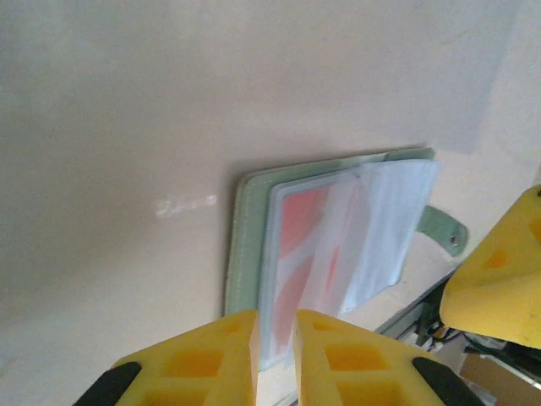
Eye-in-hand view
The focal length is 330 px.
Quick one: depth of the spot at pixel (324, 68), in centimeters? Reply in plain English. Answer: In this image, the depth of the spot at pixel (324, 68) is roughly 13.1 centimeters.
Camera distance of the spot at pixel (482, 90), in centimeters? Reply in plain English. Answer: The distance between the lens and the spot at pixel (482, 90) is 25.2 centimeters.
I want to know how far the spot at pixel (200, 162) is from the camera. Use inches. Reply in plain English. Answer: The spot at pixel (200, 162) appears at a camera distance of 4.3 inches.
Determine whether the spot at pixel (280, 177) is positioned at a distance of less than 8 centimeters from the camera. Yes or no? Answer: no
